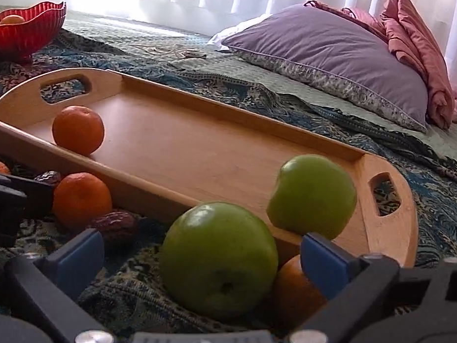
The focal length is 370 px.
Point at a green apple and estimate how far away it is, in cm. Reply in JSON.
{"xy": [217, 255], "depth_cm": 16.0}
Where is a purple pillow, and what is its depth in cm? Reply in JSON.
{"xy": [307, 44], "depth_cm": 104.1}
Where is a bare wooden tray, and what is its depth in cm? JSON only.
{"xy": [173, 151], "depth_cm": 32.8}
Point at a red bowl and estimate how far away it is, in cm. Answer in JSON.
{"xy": [14, 42], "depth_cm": 46.7}
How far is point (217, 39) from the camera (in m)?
1.32
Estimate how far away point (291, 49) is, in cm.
105.9
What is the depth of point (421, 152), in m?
0.54
